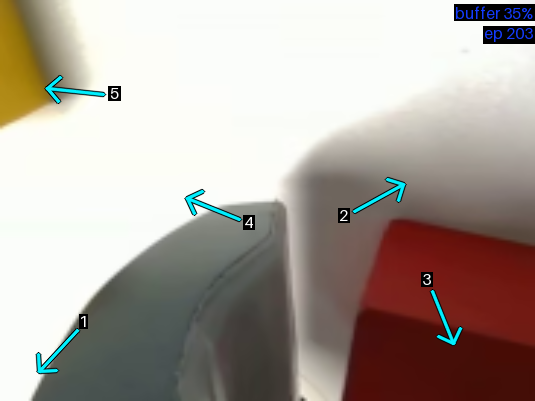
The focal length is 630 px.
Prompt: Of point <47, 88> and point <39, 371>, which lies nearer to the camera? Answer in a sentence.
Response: Of point <47, 88> and point <39, 371>, the shallower in depth is point <47, 88>.

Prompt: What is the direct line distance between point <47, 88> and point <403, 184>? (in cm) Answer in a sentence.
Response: The distance from point <47, 88> to point <403, 184> is 9.6cm.

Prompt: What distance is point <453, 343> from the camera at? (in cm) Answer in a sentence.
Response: The camera is separated from point <453, 343> by 11.8cm.

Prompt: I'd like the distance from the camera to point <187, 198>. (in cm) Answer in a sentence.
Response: The camera depth at point <187, 198> is 17.1cm.

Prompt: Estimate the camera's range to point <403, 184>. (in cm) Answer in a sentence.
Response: Looking through the camera, point <403, 184> is about 15.0cm away.

